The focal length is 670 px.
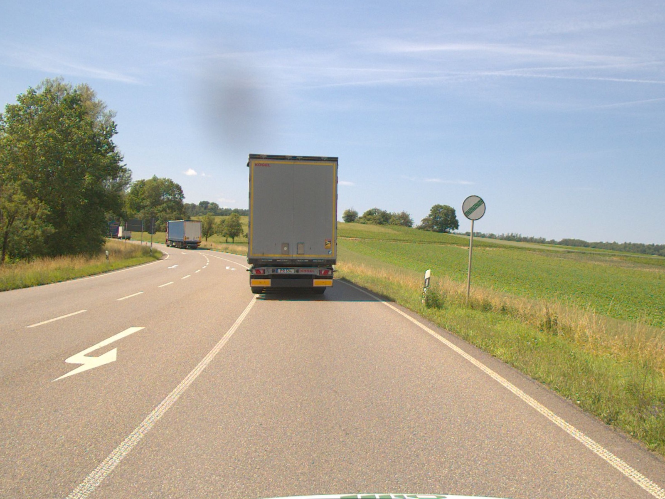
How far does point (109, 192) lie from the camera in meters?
59.0

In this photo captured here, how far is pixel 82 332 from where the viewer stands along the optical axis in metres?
12.0

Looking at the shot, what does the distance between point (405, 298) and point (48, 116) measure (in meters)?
42.6

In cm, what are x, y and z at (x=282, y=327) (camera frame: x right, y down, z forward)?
(-95, 142, 1289)

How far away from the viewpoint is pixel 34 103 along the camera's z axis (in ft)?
169

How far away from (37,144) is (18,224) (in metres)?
10.1

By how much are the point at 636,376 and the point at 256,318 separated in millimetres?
8527

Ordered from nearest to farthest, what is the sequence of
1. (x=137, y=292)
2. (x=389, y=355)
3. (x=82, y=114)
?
1. (x=389, y=355)
2. (x=137, y=292)
3. (x=82, y=114)

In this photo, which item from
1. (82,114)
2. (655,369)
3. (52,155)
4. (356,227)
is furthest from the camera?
(82,114)

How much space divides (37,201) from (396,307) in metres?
38.0

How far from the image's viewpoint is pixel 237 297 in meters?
20.0

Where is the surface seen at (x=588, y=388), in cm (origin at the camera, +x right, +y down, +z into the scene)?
(279, 144, 724)

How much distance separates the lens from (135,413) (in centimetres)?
625

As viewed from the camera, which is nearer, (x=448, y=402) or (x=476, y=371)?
(x=448, y=402)

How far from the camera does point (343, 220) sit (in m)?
19.0

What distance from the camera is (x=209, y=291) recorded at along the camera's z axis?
22.6 m

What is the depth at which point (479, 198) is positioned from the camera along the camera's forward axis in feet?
54.5

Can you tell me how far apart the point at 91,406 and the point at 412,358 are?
14.8 feet

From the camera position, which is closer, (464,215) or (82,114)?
(464,215)

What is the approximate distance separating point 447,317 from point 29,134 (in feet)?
149

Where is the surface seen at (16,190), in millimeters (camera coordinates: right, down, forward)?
(-22206, -3972, 48078)

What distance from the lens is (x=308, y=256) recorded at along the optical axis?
18747mm

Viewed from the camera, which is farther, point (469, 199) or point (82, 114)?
point (82, 114)
